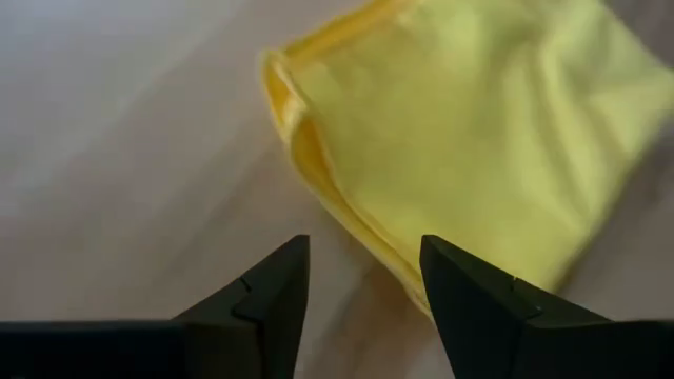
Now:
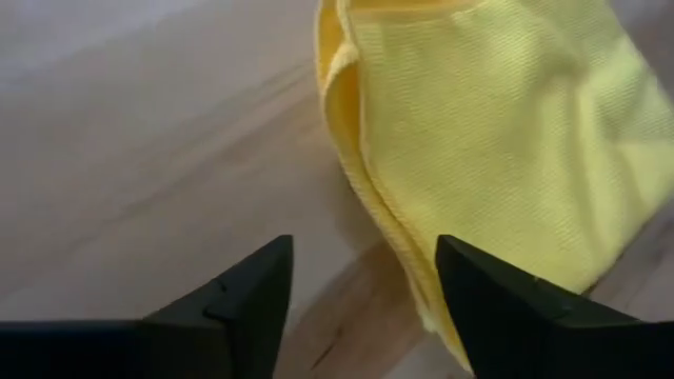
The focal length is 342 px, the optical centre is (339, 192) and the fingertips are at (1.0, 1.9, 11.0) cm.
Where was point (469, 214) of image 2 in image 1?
[450, 213]
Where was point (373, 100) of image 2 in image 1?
[334, 139]
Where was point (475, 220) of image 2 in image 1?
[456, 218]
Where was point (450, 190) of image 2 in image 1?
[429, 195]
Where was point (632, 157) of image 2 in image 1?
[606, 107]
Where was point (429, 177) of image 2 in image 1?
[406, 190]
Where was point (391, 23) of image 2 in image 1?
[335, 53]
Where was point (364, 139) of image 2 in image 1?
[336, 175]
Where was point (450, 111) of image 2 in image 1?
[414, 118]
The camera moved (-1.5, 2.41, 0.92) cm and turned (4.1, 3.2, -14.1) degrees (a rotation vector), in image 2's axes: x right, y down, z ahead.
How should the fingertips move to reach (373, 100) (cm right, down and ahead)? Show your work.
Same point in image 1: (334, 139)
Lens distortion: small
With the camera's turn undone = (334, 139) rotated by (-4.1, -3.2, 14.1) degrees = (325, 162)
Disparity in y = 162 - 100 = 62 px
Pixels from centre = 162 - 192 = -30 px
Depth = (focal length · move down - pixels from centre · move ahead) / disparity = (342 · 2.41 - (-30) · 0.92) / 62 = (824.22 - (-27.6)) / 62 = 851.82 / 62 = 13.7 cm
Right of the camera = (x - centre x) · depth / focal length = (373 - 339) · 13.7 / 342 = 1.4 cm
Down from the camera = (y - centre y) · depth / focal length = (100 - 192) · 13.7 / 342 = -3.7 cm
From the fingertips = (right, down, depth) - fingertips = (1.4, -3.7, 13.7) - (1.0, 1.9, 11.0) = (0.4, -5.6, 2.7) cm
Between the fingers? no
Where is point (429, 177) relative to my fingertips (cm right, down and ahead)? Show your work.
Same point in image 1: (406, 190)
Lens distortion: small
With the camera's turn undone = (406, 190) rotated by (-4.1, -3.2, 14.1) degrees = (382, 228)
Disparity in y = 228 - 177 = 51 px
Pixels from centre = 228 - 192 = 36 px
Depth = (focal length · move down - pixels from centre · move ahead) / disparity = (342 · 2.41 - 36 · 0.92) / 51 = (824.22 - 33.12) / 51 = 791.1 / 51 = 15.5 cm
Right of the camera = (x - centre x) · depth / focal length = (429 - 339) · 15.5 / 342 = 4.1 cm
Down from the camera = (y - centre y) · depth / focal length = (177 - 192) · 15.5 / 342 = -0.7 cm
From the fingertips = (right, down, depth) - fingertips = (4.1, -0.7, 15.5) - (1.0, 1.9, 11.0) = (3.1, -2.6, 4.5) cm
Between the fingers? no
